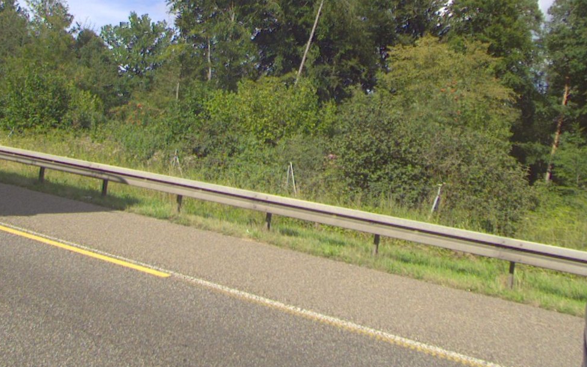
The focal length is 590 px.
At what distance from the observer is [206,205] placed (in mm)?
13063

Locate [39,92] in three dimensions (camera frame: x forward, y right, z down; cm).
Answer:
(2439, -1090, -376)

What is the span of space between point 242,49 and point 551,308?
49.9m

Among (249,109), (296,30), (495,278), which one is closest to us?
(495,278)

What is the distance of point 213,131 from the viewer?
22.1 m

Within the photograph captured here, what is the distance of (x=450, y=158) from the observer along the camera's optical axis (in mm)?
16352

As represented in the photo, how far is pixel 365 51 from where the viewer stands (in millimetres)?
62414

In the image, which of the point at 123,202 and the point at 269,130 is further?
the point at 269,130

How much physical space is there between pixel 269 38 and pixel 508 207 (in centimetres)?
4732

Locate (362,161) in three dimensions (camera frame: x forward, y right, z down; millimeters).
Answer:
(16636, 1876, -579)

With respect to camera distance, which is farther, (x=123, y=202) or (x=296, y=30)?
(x=296, y=30)

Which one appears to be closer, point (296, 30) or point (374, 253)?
point (374, 253)

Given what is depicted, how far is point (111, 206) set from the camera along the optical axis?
36.8 ft

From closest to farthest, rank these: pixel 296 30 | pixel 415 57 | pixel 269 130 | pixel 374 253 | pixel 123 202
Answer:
1. pixel 374 253
2. pixel 123 202
3. pixel 269 130
4. pixel 415 57
5. pixel 296 30

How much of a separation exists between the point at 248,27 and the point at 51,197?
4694cm

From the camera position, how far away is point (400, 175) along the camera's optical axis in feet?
54.8

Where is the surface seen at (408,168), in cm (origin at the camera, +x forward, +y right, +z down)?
(1687, 317, -41)

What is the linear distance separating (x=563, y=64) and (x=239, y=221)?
5669 centimetres

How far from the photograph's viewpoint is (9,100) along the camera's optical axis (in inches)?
961

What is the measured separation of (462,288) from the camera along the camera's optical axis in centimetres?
846

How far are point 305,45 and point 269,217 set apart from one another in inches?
1936

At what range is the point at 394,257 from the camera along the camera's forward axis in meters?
10.2

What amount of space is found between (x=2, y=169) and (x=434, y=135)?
42.7 feet
